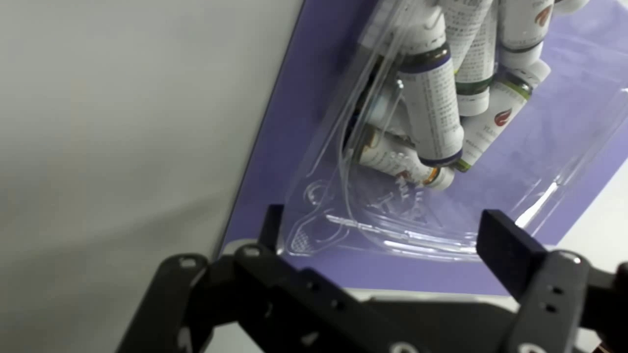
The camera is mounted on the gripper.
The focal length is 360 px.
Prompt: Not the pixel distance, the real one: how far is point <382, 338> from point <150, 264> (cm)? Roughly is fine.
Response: 20 cm

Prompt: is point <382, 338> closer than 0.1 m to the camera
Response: Yep

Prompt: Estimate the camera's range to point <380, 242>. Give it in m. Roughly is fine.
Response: 0.28 m

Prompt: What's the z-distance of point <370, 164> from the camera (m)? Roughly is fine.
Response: 0.21 m

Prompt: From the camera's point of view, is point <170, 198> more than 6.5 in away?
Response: Yep

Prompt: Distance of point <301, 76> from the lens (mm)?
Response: 192 mm

